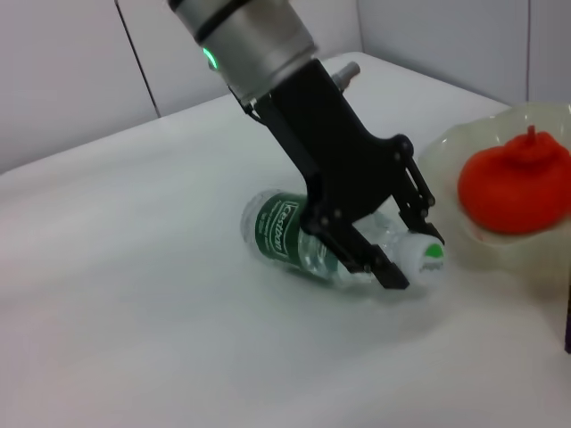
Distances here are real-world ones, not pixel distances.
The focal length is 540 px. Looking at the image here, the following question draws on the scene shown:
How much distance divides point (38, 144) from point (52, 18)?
182mm

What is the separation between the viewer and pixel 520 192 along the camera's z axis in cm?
40.6

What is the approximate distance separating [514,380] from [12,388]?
1.164 feet

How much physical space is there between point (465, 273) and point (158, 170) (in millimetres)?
415

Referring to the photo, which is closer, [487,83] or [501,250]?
[501,250]

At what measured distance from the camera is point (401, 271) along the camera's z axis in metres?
0.355

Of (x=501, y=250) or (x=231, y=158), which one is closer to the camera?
(x=501, y=250)

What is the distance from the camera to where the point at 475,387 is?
32.8 centimetres

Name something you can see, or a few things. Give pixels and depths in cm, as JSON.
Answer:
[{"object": "bottle", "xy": [294, 236], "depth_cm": 40.2}]

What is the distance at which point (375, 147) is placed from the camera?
1.058ft

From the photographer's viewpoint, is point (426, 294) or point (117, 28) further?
point (117, 28)

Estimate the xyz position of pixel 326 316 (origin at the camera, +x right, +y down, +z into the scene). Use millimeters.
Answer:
(26, 76, 404)

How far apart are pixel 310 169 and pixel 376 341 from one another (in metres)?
0.135

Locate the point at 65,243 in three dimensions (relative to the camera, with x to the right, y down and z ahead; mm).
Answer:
(-238, 30, 575)

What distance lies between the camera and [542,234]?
1.308ft

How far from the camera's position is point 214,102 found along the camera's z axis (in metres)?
0.848

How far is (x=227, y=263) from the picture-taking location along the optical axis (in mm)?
486

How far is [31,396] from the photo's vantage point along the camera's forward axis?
399 mm
